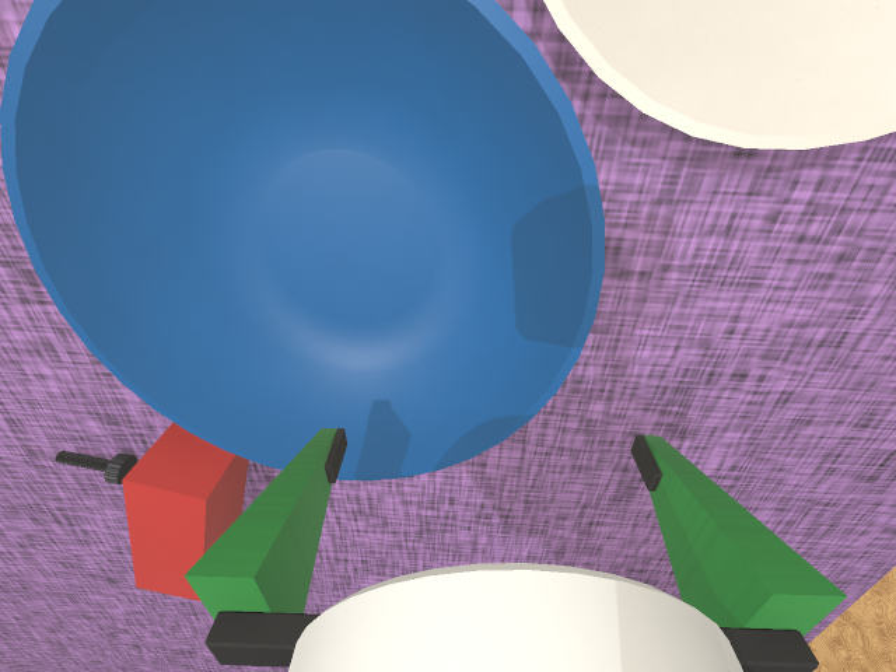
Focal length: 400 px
What is the depth value of the block? (in m)
Answer: About 0.163 m.
To grab the bowl at (308, 217), do I steer left or right?
Answer: Left.
Figure out whether the block lies left or right of the hand.
Answer: Left.
Distance from the jaw tips to the bolt along the approach axis? (in m)
Answer: About 0.041 m.
Tell me how far the end effector's fingertips are from the spot at pixel (545, 335). (in m)
Answer: About 0.036 m.
